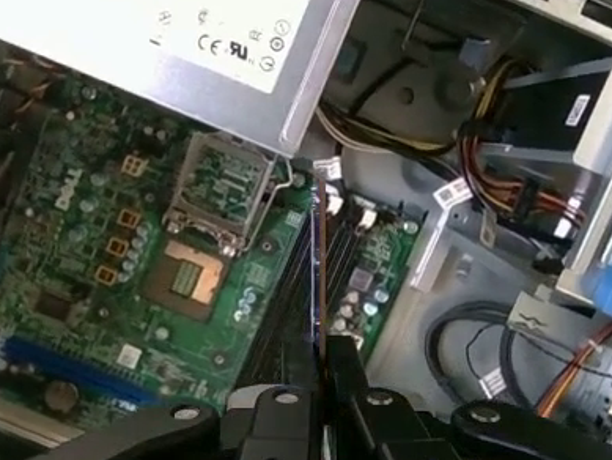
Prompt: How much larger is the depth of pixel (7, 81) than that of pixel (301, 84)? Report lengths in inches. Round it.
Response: approx. 3 inches

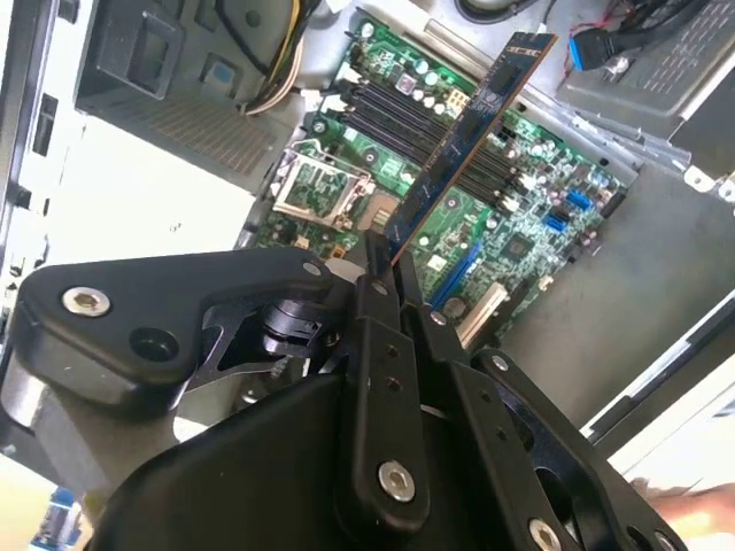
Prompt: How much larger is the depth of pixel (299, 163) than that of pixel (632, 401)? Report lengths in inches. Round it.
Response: approx. 2 inches

